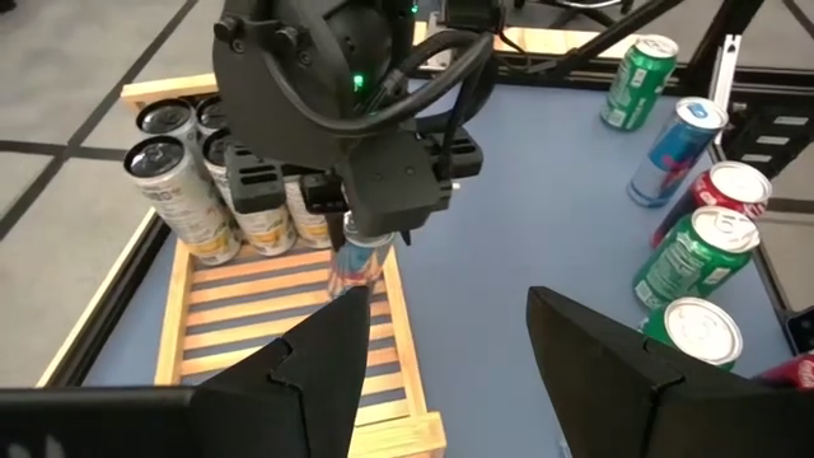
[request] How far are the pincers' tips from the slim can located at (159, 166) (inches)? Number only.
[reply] 14.5
